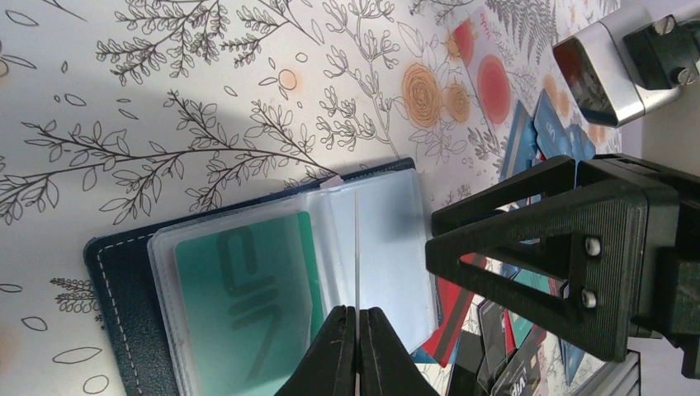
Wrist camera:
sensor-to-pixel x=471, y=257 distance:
253 millimetres
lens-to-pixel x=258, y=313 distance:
131 millimetres
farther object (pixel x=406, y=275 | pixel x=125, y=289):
Pixel x=406, y=275
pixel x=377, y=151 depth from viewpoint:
193 millimetres
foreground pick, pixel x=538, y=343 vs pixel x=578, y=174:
Pixel x=578, y=174
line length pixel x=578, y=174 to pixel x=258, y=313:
166 millimetres
